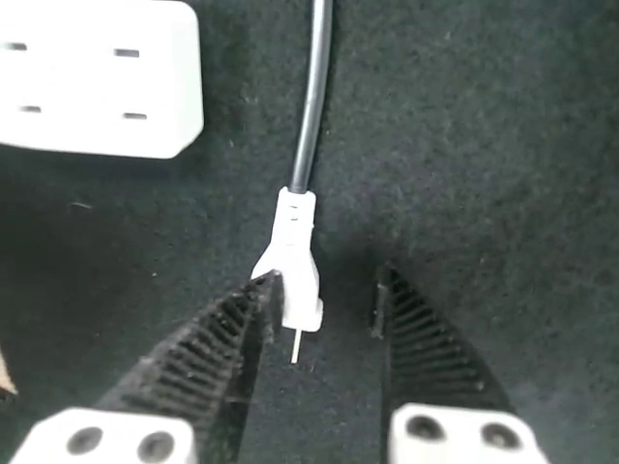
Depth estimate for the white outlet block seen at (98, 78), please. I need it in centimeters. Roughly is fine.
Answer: 8 cm
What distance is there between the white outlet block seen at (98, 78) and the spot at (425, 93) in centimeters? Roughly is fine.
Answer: 7 cm
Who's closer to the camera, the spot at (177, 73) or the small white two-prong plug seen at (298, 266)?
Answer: the spot at (177, 73)
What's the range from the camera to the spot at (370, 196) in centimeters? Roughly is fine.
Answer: 11 cm
